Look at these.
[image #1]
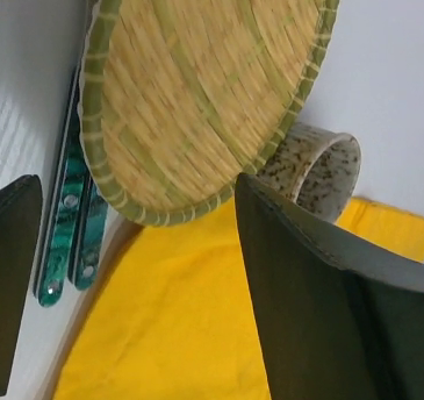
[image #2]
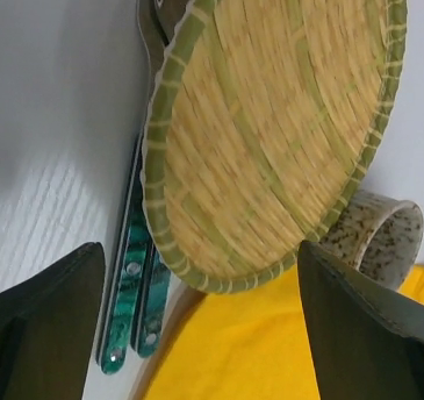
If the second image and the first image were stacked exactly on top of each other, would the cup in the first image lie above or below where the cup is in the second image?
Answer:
above
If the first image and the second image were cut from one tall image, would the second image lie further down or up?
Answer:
up
